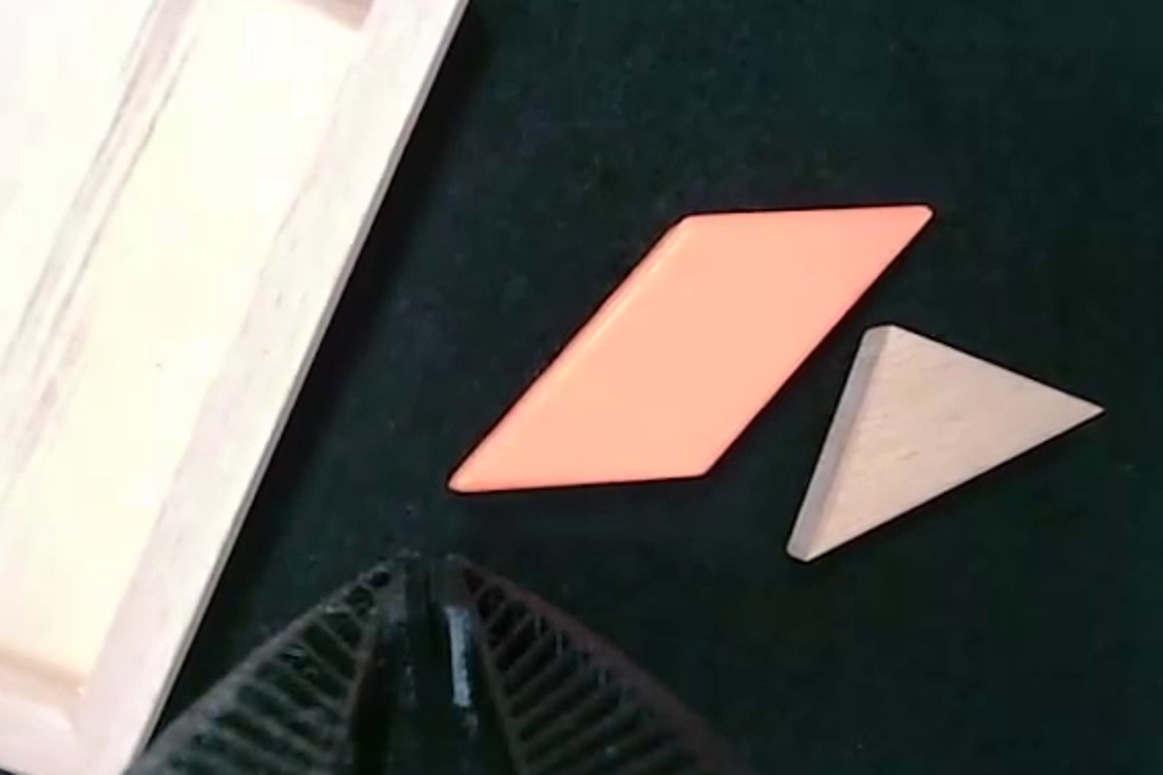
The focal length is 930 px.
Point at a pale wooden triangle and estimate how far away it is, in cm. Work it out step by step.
Pixel: (928, 431)
Edge pixels: (869, 331), (949, 489)
Size in pixels = sqrt((949 - 869)**2 + (489 - 331)**2) = 177 px
Actual size ~ 2.6 cm
Depth = focal length * actual size / size in pixels = 930 * 2.6 / 177 = 13.7 cm
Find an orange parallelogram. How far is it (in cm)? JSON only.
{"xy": [690, 349], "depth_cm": 13.1}
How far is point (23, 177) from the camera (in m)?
0.13
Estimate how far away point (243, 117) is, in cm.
12.9
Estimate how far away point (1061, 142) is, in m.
0.14
